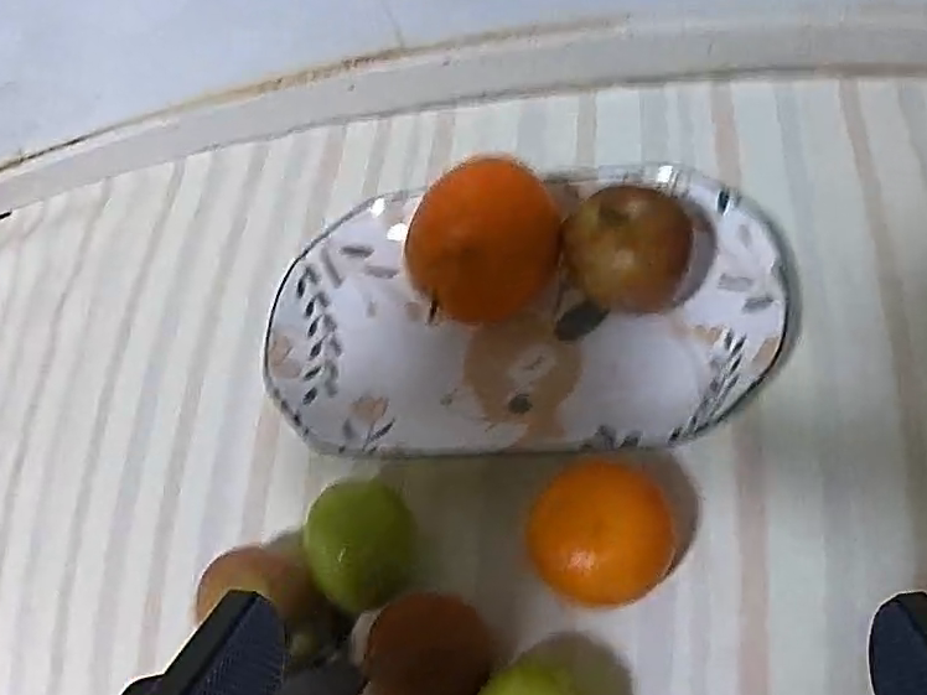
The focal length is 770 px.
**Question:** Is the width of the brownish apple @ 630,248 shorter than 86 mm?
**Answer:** Yes.

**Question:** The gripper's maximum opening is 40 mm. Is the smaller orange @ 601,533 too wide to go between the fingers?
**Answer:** Yes.

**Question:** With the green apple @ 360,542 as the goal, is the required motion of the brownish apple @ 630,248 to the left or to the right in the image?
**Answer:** Left.

